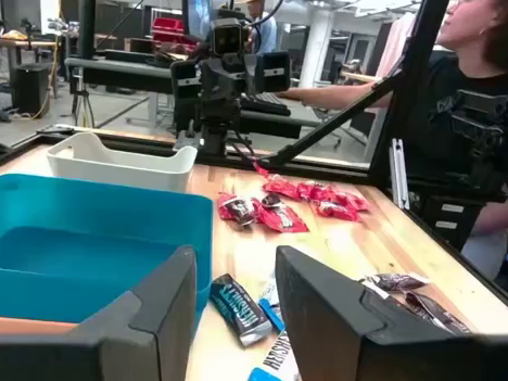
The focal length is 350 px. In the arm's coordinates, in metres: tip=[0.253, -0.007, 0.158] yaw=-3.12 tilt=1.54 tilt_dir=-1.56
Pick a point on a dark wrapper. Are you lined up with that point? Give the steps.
Dark wrapper: at (239, 309)
Where the gripper would land if lowered straight down: below the image
Gap right in the image ≈ 0.042 m
Gap up in the image ≈ 0.168 m
Image right, in the arm's axes = (cos(yaw), sin(yaw)) = (cos(-3.12), sin(-3.12)) = (-1.000, -0.022)
Image up, in the arm's axes = (-sin(yaw), cos(yaw)) = (0.022, -1.000)
Move = gap right × image right + gap up × image up = 0.042 × (-1.000, -0.022) + 0.168 × (0.022, -1.000) = (-0.038, -0.169) m
Goal = tip + move = (0.253, -0.007) + (-0.038, -0.169) = (0.215, -0.176) m
Distance to move = √((-0.038)² + (-0.169)²) = 0.173 m
Lined up (within 0.02 m)? 0.173 ≥ 0.02, so no
